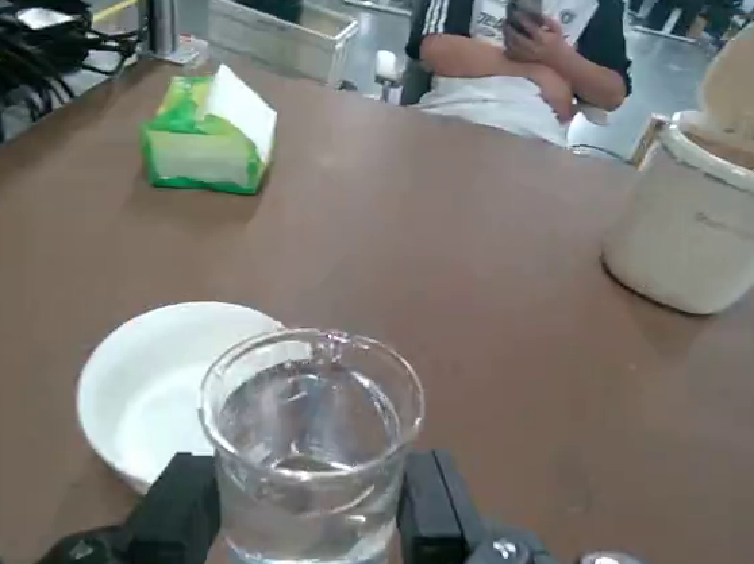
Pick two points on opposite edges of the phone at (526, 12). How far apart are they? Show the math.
Real size ≈ 6.9 cm
Opposite edges: (507, 12), (542, 12)
Size in pixels = 542 - 507 = 35 px
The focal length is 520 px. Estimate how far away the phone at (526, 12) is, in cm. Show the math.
Depth = focal length * real size / size in pixels = 520 * 6.9 / 35 = 102.5 cm
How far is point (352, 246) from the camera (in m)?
0.459
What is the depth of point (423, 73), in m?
1.314
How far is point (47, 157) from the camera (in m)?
0.479
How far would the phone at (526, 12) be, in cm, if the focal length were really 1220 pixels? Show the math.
Depth = focal length * real size / size in pixels = 1220 * 6.9 / 35 = 240.5 cm
